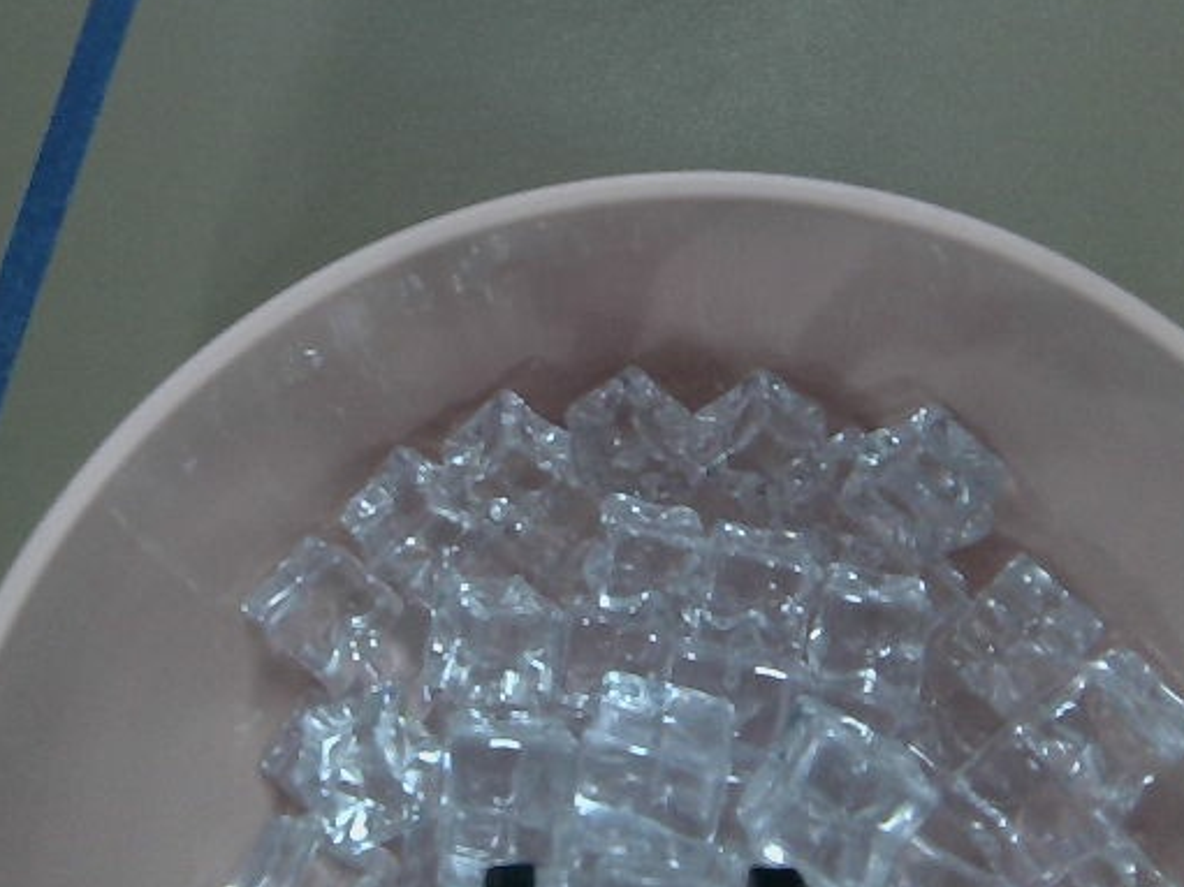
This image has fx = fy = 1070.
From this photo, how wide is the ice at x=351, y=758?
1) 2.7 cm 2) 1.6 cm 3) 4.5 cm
1) 2.7 cm
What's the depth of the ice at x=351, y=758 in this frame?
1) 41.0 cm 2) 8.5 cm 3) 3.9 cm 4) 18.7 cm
4) 18.7 cm
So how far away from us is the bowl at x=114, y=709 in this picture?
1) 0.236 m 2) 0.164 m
2) 0.164 m
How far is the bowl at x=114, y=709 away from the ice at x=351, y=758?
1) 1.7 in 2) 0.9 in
1) 1.7 in
